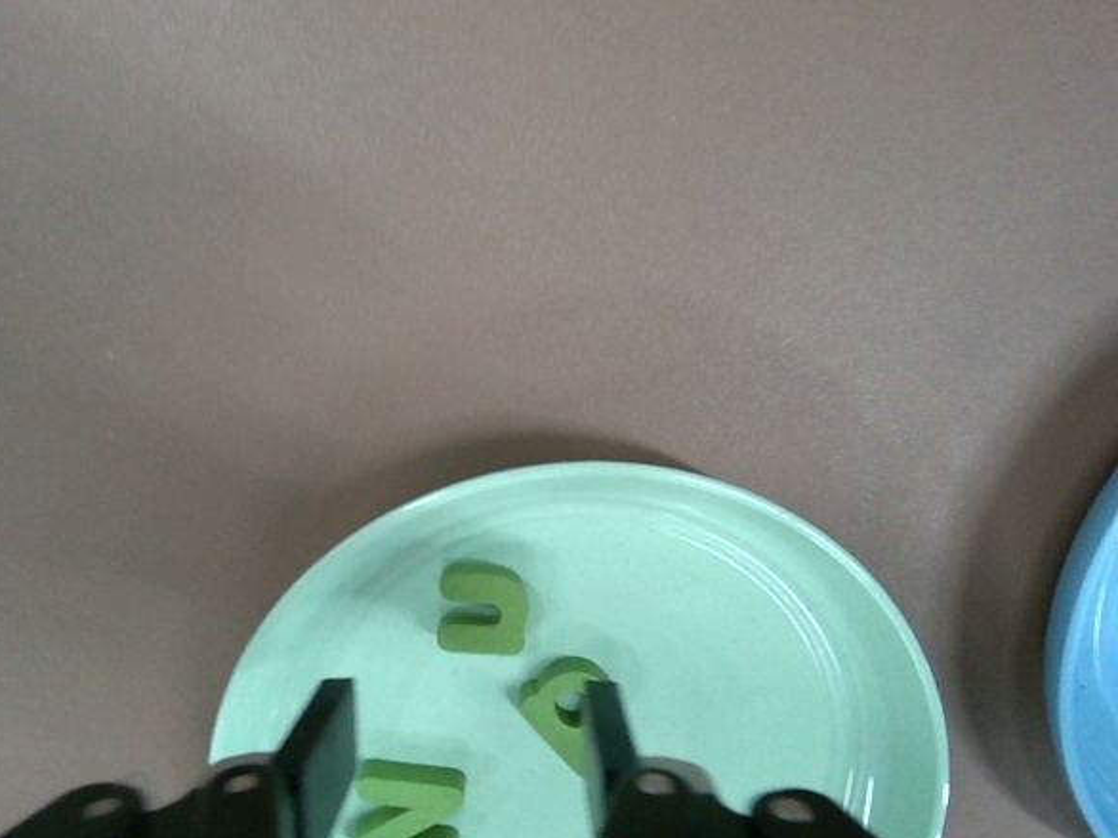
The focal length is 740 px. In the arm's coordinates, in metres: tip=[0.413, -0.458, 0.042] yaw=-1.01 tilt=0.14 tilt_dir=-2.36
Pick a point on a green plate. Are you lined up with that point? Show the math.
Green plate: at (764, 659)
Going straight down, the gripper lands at: (471, 661)
Offset right in the picture ≈ 0.083 m
Offset up in the picture ≈ -0.005 m
Picture right, in the arm's axes = (cos(yaw), sin(yaw)) = (cos(-1.01), sin(-1.01)) = (0.532, -0.847)
Picture up, in the arm's axes = (-sin(yaw), cos(yaw)) = (0.847, 0.532)
Move = offset right × picture right + offset up × picture up = 0.083 × (0.532, -0.847) + (-0.005) × (0.847, 0.532) = (0.040, -0.073) m
Goal = tip + move = (0.413, -0.458) + (0.040, -0.073) = (0.453, -0.531) m
Length of the move = √(0.040² + (-0.073)²) = 0.083 m
Lined up (within 0.02 m)? 0.083 ≥ 0.02, so no
